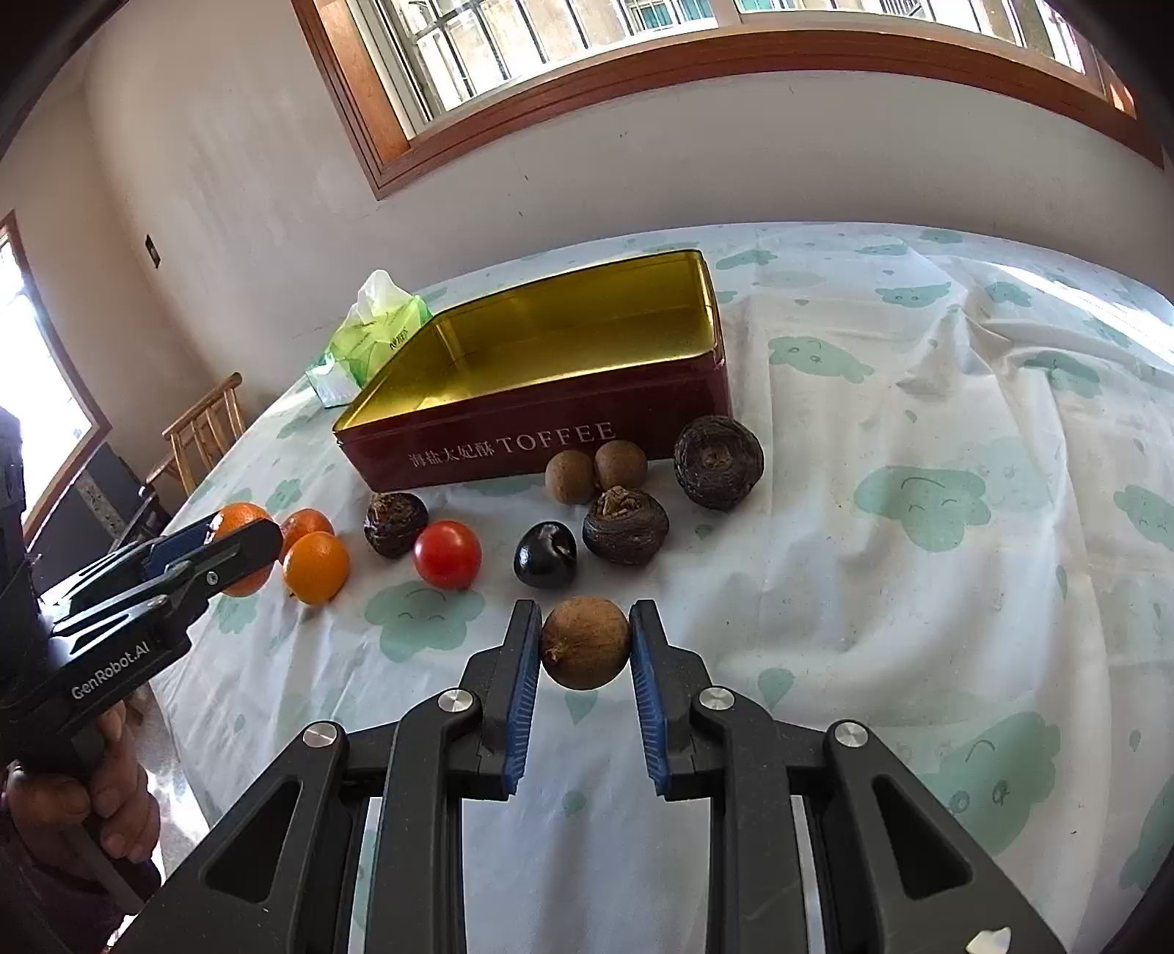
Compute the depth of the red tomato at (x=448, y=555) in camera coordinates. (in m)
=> About 0.184 metres.
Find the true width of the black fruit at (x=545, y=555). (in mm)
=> About 25 millimetres.
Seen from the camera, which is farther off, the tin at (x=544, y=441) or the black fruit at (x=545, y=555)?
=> The tin.
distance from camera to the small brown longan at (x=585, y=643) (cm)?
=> About 10.6 centimetres.
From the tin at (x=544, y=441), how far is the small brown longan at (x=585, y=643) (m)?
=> About 0.135 metres.
